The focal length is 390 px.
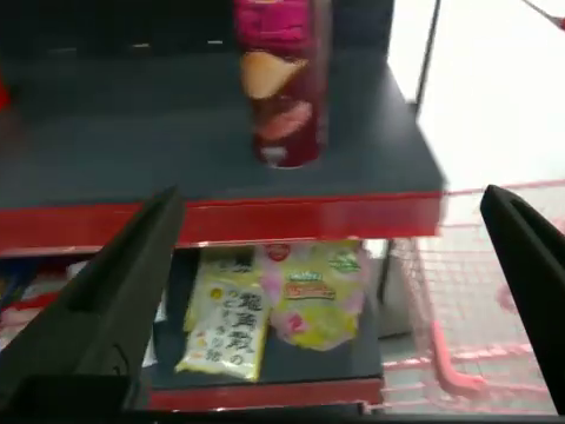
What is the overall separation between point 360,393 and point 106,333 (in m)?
0.645

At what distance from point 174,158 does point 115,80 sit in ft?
0.690

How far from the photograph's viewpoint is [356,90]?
41.0 centimetres

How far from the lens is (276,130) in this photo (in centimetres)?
30.0

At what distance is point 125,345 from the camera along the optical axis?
84 millimetres

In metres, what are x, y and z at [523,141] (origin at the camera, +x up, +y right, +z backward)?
(0.333, 1.144, -1.764)

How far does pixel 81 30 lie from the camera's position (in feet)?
1.706

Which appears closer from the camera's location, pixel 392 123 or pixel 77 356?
pixel 77 356

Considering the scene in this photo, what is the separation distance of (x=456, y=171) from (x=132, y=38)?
1.504 meters

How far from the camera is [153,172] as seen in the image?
1.119ft

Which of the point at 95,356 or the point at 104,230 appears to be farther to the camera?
the point at 104,230

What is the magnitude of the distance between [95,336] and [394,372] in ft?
3.716

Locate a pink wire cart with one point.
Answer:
(457, 379)

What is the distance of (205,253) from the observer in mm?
785

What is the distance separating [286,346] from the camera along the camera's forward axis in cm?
67.0

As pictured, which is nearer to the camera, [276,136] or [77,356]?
[77,356]

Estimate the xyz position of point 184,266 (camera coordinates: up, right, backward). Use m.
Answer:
(-0.110, -0.197, -0.783)

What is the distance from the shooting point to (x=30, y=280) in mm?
757
